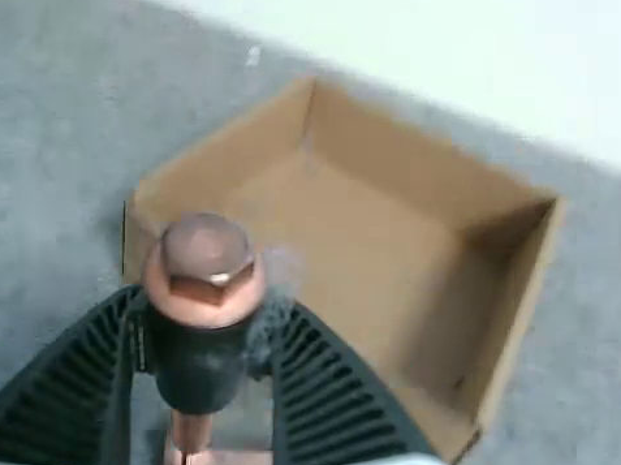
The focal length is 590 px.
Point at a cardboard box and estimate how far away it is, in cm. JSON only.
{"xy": [421, 241], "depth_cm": 32.4}
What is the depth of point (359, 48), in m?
0.458
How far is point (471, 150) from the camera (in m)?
0.411
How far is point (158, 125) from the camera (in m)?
0.367
